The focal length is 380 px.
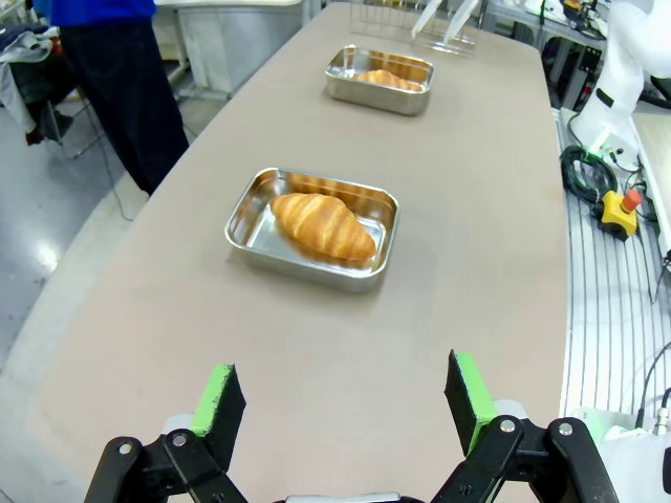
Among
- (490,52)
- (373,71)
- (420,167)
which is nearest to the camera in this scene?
(420,167)

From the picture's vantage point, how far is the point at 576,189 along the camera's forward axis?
2.329ft

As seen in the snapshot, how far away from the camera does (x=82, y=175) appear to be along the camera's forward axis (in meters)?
1.786

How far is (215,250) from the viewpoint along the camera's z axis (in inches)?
18.35

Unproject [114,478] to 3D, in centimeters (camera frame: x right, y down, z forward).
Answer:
(-5.8, 5.8, 7.5)

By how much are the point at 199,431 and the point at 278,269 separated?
349mm

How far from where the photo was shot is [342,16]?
34.05 inches

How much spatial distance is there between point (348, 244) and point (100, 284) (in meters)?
0.329

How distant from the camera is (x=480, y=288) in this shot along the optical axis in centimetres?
44.3

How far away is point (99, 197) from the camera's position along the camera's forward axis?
1.699 m

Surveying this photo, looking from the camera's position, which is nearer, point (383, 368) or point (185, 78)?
point (383, 368)

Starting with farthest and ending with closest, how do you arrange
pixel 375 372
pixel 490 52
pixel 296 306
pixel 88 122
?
pixel 88 122 > pixel 490 52 > pixel 296 306 > pixel 375 372

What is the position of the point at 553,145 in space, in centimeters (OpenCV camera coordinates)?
(40.1, -20.8, 60.5)

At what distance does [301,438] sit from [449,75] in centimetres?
71.6

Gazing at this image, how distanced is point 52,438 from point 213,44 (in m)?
2.108

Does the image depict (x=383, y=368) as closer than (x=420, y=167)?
Yes

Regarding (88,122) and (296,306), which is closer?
(296,306)

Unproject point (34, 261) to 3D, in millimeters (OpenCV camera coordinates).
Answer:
(-1530, 20, 1494)

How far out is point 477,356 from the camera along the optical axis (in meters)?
0.396

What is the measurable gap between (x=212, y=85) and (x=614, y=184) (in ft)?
7.233

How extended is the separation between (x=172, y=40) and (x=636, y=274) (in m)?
2.620

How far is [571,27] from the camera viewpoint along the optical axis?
1.282 m

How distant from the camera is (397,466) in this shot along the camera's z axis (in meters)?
0.332
